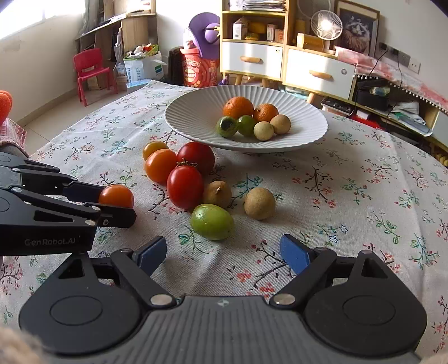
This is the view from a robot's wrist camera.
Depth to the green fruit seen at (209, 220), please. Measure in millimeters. ~151 mm
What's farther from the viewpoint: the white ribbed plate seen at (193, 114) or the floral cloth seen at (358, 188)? the white ribbed plate
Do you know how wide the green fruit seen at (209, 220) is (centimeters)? ~3.4 cm
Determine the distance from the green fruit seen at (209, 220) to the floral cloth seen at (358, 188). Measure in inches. ~6.8 in
